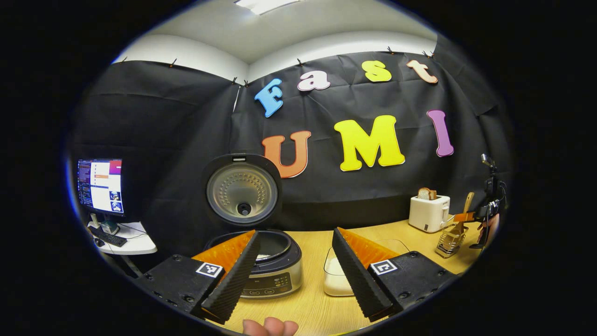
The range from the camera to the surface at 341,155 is 0.75 m.
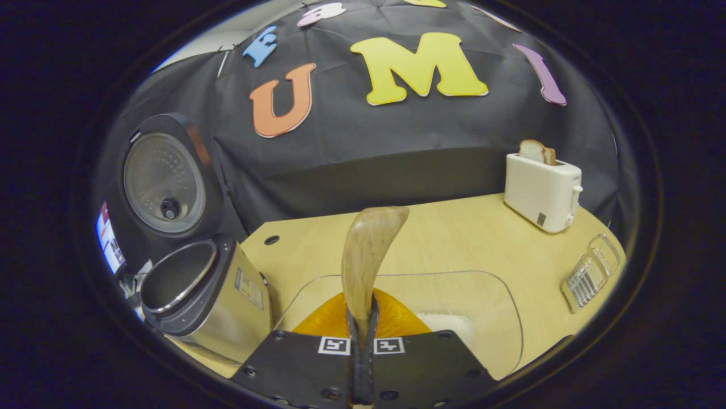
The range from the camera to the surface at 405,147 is 0.48 m.
